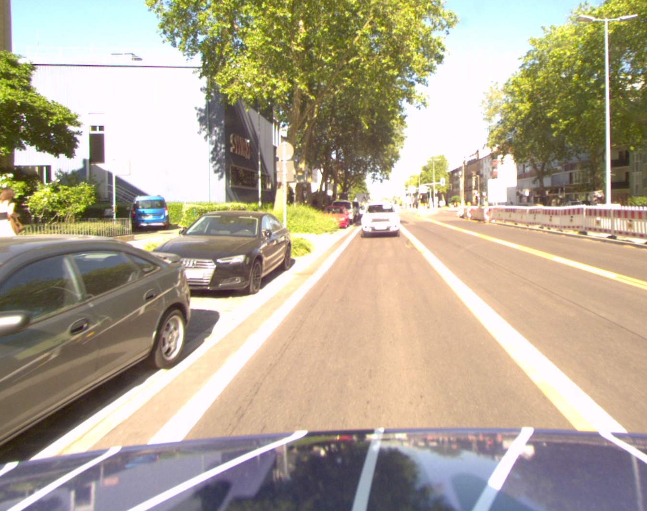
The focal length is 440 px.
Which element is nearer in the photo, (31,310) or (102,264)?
(31,310)

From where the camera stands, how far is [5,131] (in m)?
15.7

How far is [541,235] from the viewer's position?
18.4 metres

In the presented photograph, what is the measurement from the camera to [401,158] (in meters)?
67.5

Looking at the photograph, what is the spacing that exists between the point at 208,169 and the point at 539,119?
3312 cm

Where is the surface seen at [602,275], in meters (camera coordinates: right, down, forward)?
(5.93, 0.45, 8.65)

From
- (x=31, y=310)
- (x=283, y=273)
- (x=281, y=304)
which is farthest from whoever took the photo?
(x=283, y=273)

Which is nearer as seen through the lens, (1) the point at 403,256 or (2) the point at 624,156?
(1) the point at 403,256

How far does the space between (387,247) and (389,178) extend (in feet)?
157

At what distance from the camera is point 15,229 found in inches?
380

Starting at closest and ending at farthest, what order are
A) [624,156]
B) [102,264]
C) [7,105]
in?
[102,264] < [7,105] < [624,156]

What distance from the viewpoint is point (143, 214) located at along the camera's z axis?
2288cm

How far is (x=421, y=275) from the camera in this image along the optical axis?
9.98 meters

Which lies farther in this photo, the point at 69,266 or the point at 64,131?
the point at 64,131

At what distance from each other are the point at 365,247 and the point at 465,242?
13.1ft

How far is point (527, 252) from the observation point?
13.0 metres

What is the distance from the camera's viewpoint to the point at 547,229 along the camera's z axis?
1995 cm

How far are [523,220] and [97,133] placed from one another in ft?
104

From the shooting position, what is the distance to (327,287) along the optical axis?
30.8 feet

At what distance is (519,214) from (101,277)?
2385 centimetres

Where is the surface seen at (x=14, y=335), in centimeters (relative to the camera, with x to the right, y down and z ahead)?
(-222, 56, 364)

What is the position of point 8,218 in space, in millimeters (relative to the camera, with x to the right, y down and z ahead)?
(-6004, -769, 9414)

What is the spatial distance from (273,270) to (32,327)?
235 inches
